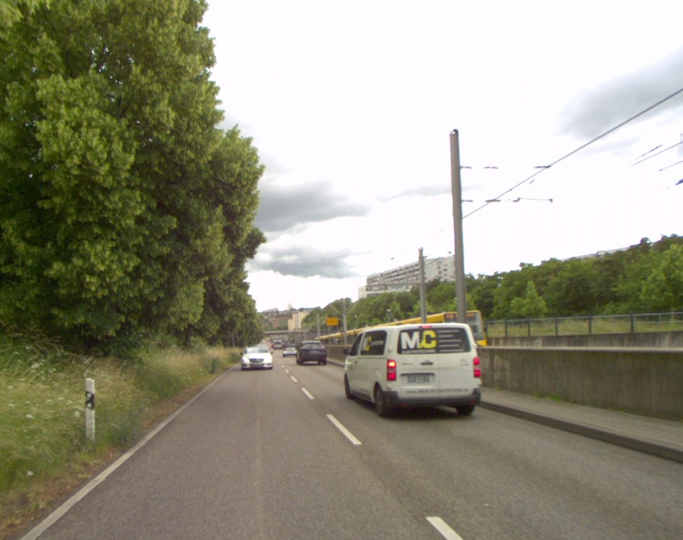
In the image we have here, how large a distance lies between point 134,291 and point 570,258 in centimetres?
8188

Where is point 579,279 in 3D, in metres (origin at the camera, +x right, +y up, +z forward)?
(32.10, -2.03, 75.17)

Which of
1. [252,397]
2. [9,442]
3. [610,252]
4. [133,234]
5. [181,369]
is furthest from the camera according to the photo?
[610,252]

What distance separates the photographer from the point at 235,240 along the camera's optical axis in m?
15.6

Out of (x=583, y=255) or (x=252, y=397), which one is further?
(x=583, y=255)

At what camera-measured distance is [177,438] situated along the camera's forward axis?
8018 millimetres

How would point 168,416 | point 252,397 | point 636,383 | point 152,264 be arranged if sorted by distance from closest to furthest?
point 636,383
point 168,416
point 152,264
point 252,397

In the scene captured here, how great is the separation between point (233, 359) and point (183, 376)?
74.8 feet

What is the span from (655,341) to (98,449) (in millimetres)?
21769

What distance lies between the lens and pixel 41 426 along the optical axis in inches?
232

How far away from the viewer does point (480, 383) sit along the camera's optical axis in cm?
813

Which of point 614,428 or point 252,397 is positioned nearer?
point 614,428

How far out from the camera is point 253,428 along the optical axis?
894 centimetres

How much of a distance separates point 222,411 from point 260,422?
80.9 inches

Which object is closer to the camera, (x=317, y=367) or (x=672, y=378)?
(x=672, y=378)

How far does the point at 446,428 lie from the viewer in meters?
8.98

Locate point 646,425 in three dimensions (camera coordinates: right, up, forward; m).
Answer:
(4.52, -2.43, 7.97)

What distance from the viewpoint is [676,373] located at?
7.72 metres

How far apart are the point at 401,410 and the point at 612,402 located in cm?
365

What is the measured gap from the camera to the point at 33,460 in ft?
16.2

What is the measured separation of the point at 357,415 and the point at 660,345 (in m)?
15.9

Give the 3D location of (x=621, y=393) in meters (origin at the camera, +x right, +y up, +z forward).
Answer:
(4.53, -2.13, 8.75)

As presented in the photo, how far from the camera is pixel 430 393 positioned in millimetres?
8037
